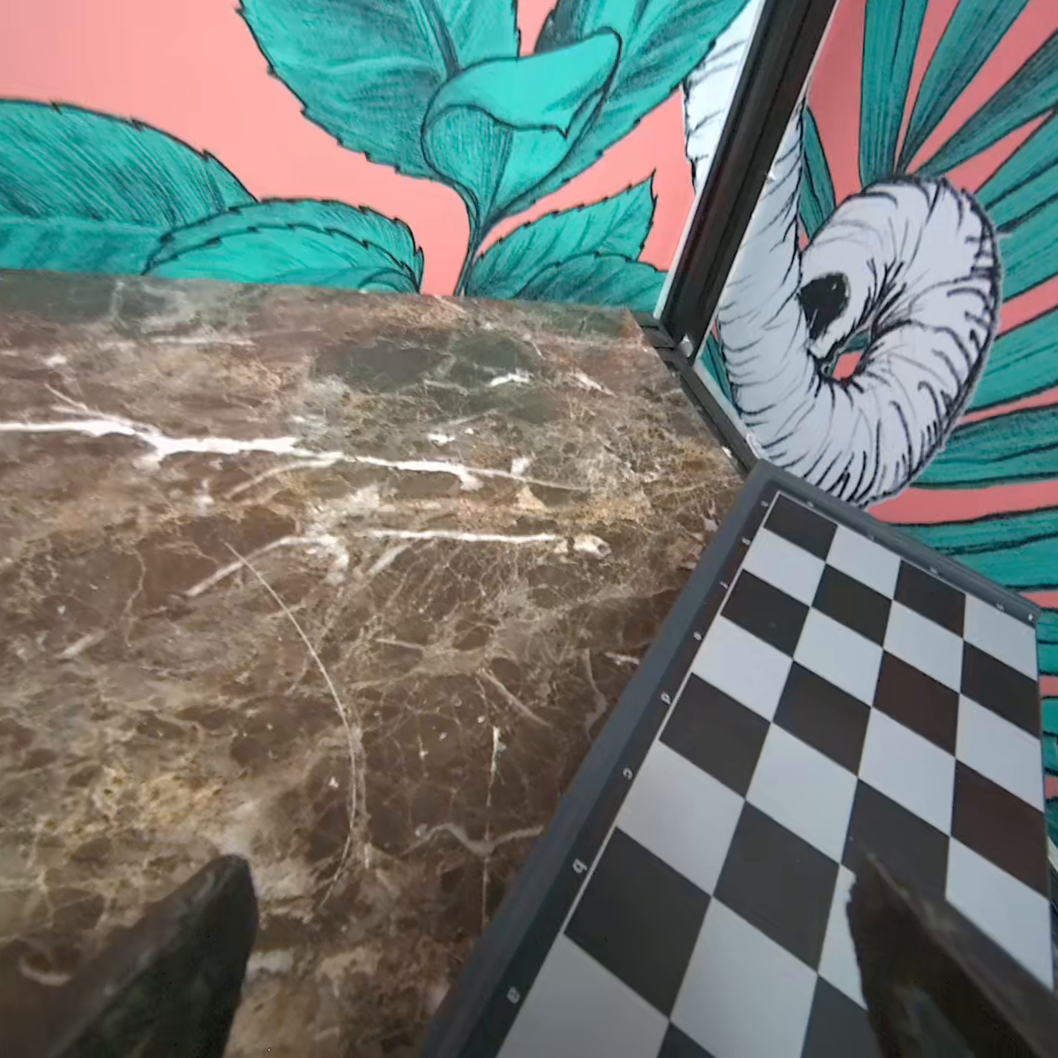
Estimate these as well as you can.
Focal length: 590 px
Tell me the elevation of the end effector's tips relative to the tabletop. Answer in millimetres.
about 86 mm

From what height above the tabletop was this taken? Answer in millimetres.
about 188 mm

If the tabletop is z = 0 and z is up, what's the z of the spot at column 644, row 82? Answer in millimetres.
about 121 mm

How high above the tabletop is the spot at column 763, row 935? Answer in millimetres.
about 38 mm

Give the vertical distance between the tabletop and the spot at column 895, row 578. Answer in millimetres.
about 38 mm

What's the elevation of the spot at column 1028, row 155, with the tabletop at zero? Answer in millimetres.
about 156 mm

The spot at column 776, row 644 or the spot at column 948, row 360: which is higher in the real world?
the spot at column 948, row 360

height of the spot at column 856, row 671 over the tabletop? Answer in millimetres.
about 38 mm

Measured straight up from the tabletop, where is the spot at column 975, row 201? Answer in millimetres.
about 134 mm

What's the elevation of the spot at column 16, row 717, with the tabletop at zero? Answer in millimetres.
about 0 mm

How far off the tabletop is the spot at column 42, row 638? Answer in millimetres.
about 0 mm

